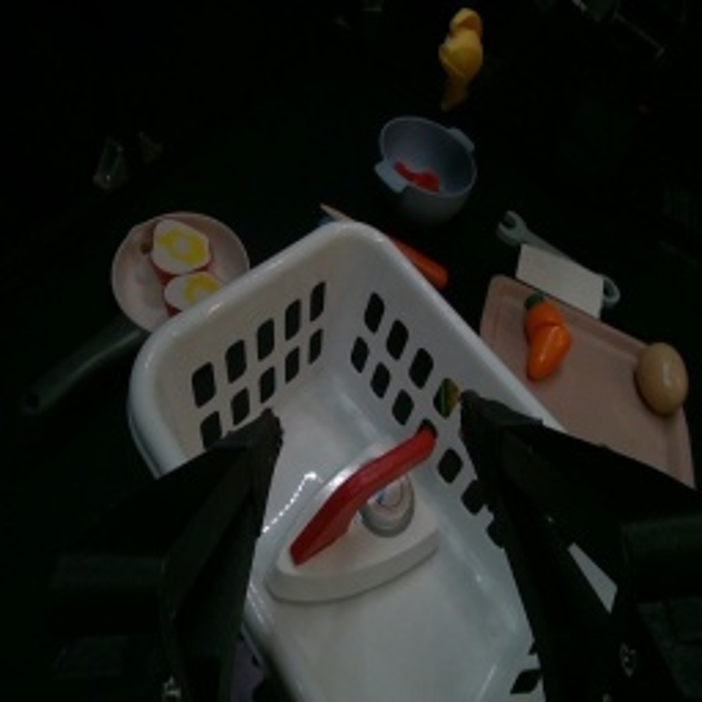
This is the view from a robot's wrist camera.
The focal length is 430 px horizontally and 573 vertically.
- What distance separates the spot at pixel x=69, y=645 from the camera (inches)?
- About 2.7 inches
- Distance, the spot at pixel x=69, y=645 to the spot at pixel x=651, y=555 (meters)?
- About 0.097 meters
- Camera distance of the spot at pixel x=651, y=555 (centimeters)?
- About 7.2 centimeters
